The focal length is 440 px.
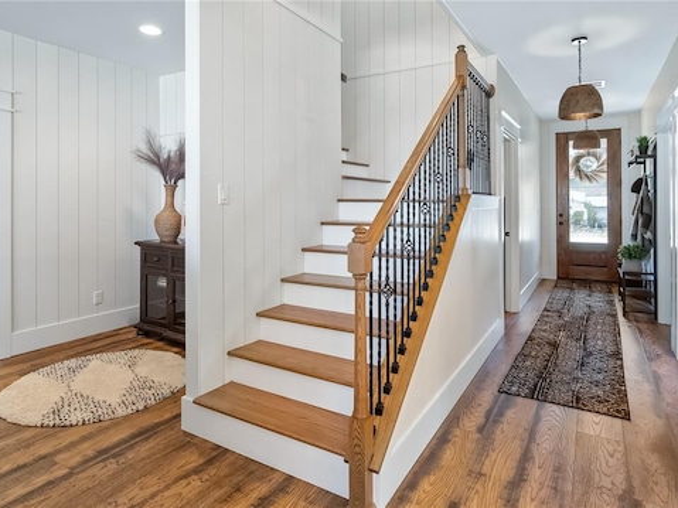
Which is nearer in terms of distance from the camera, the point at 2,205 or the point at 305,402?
the point at 305,402

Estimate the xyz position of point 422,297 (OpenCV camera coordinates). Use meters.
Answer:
(0.44, 0.23, 2.31)

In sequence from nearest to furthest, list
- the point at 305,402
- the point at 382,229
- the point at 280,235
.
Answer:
the point at 382,229 < the point at 305,402 < the point at 280,235

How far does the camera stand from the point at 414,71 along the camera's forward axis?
4.28 metres

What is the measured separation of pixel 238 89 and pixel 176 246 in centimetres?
167

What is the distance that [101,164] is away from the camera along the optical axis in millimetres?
4308

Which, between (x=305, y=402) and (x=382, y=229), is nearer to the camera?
(x=382, y=229)

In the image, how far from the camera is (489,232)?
3.66 meters

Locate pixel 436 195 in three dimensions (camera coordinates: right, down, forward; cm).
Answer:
(59, -35, 266)

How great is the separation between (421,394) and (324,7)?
2.84 m

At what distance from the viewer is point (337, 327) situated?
2441 millimetres

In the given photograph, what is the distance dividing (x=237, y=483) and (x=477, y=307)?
2.14m

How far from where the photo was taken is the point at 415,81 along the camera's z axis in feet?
14.0

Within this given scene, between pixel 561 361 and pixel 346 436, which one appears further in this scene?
pixel 561 361

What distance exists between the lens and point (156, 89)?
4777 mm

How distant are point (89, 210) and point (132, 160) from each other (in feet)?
2.25

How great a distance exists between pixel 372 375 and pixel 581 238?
22.1 feet

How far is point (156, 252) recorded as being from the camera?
3.96 metres

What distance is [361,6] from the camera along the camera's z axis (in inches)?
180

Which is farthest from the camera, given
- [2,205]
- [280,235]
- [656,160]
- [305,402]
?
[656,160]

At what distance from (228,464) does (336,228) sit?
179cm

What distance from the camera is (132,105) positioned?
4550 millimetres

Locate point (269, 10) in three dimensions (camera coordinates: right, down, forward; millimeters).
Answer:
(-442, -1551, 2821)
